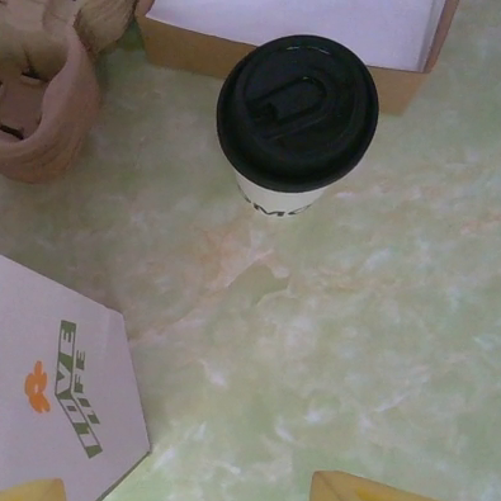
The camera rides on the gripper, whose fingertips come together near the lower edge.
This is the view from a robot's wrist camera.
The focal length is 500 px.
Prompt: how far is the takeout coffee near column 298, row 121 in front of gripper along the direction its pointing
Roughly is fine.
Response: 21 cm.

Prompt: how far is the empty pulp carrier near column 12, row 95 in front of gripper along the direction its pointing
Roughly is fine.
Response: 33 cm.

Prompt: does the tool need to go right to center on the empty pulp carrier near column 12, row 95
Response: No.

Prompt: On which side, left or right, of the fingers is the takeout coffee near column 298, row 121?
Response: Right.

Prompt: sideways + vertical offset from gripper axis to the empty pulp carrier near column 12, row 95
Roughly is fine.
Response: 13 cm left / 6 cm up.

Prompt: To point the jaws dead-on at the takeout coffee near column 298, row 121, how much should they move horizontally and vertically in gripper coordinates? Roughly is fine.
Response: 6 cm right / 5 cm up.

